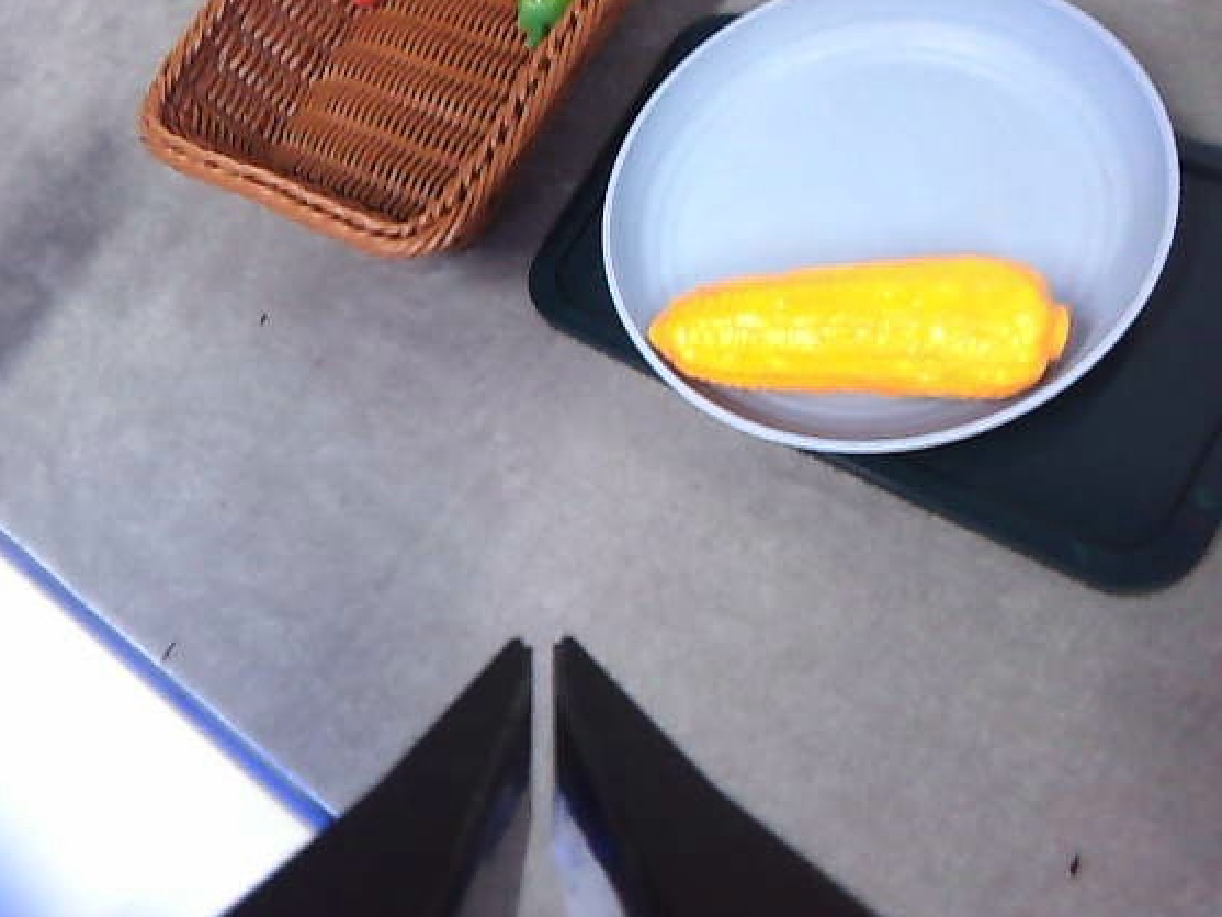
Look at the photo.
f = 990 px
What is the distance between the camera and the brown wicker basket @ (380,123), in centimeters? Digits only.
47

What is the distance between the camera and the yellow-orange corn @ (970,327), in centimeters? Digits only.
31

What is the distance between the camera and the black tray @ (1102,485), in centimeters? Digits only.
33

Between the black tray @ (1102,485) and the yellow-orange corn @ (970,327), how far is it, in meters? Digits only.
0.07

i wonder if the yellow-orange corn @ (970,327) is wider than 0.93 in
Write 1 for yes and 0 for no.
1

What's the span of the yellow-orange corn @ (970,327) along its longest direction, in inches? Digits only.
5

